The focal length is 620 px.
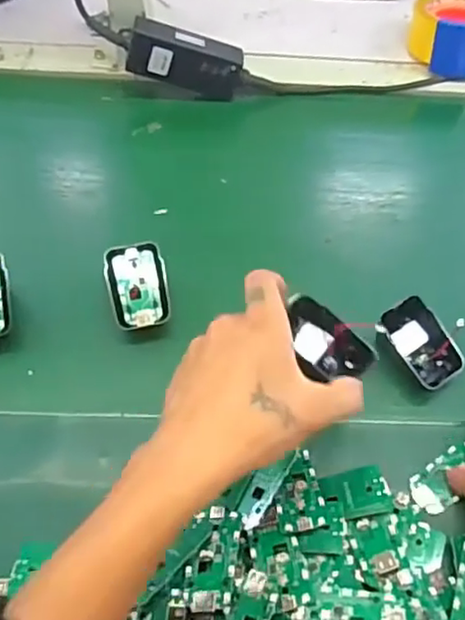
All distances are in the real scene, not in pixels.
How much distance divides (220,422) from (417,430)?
0.23 meters

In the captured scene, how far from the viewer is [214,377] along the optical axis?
336 mm

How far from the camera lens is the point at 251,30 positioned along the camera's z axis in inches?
28.82

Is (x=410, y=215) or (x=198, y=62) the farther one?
(x=198, y=62)

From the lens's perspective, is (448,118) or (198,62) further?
(448,118)

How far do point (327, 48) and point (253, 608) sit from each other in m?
0.62

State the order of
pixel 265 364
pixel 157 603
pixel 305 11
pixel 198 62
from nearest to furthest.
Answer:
1. pixel 265 364
2. pixel 157 603
3. pixel 198 62
4. pixel 305 11

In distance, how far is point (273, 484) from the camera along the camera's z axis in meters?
0.42

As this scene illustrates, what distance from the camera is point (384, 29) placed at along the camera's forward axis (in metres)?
0.77

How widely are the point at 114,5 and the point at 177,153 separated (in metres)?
0.16

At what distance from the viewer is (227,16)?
74.8 cm

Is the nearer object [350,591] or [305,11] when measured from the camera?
[350,591]

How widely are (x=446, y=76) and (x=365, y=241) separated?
258mm

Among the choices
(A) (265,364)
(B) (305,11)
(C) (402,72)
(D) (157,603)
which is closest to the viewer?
(A) (265,364)

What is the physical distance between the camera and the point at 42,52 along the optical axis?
2.335 ft

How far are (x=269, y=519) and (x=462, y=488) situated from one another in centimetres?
13.0

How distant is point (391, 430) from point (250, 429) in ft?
0.67

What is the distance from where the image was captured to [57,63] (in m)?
0.69

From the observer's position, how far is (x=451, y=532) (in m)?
0.41

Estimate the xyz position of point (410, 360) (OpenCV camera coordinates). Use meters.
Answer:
(0.140, 0.039, 0.478)

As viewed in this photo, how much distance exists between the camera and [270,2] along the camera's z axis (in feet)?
2.55

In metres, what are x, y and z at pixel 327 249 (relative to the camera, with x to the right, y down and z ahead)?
(0.093, -0.059, 0.597)

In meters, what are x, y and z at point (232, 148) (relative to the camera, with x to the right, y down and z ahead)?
(0.000, -0.189, 0.719)
